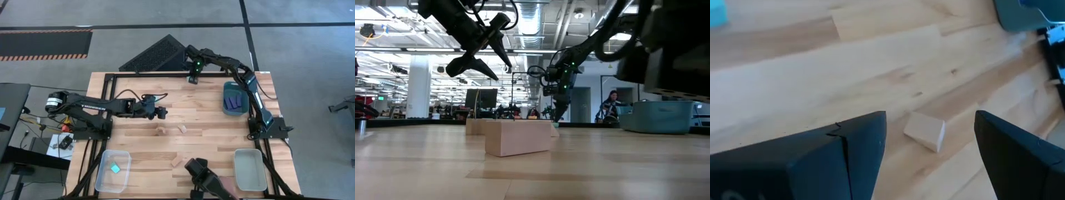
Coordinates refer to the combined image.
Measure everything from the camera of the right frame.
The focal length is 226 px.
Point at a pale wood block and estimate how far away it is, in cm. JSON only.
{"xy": [924, 131], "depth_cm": 25.6}
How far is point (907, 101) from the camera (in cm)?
26.8
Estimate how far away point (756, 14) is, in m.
0.190
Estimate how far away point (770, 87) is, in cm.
18.8
